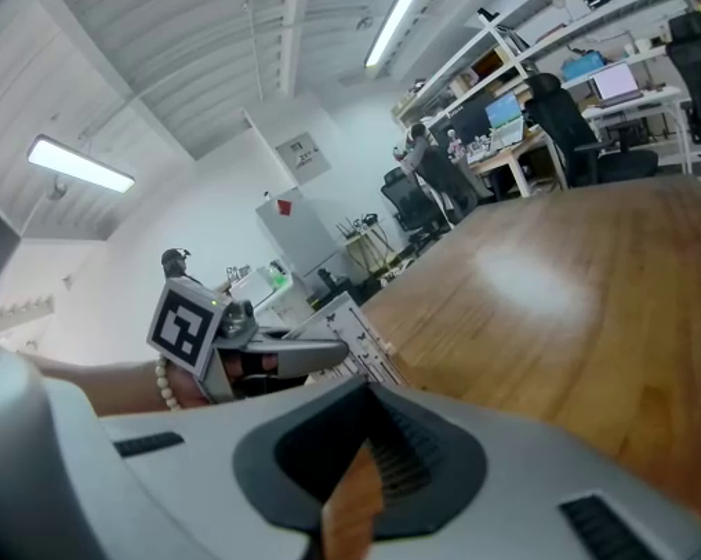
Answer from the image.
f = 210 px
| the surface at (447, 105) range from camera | 2.45 m |
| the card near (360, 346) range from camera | 0.22 m |
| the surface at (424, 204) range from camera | 2.49 m |
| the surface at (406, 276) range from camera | 0.51 m |
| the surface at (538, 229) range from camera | 0.30 m |
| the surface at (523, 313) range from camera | 0.21 m |
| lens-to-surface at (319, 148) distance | 2.36 m |
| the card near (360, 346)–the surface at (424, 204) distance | 2.67 m |
